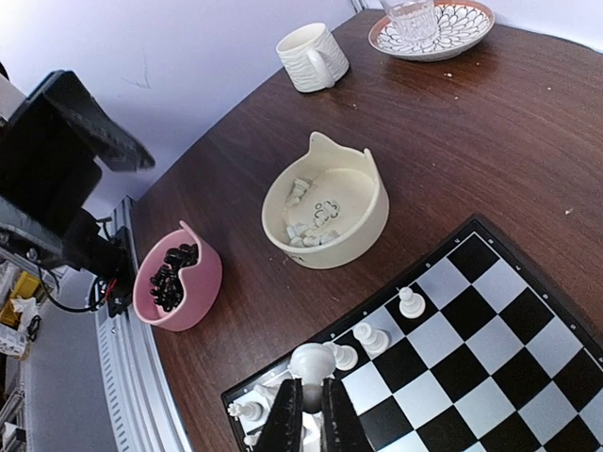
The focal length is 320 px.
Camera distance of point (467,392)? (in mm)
approximately 176 mm
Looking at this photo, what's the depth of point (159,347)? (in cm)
approximately 35 cm
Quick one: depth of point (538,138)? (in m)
approximately 0.26 m
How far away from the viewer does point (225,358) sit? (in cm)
approximately 30 cm
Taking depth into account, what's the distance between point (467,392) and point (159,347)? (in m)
approximately 0.34 m
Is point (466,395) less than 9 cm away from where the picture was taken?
no
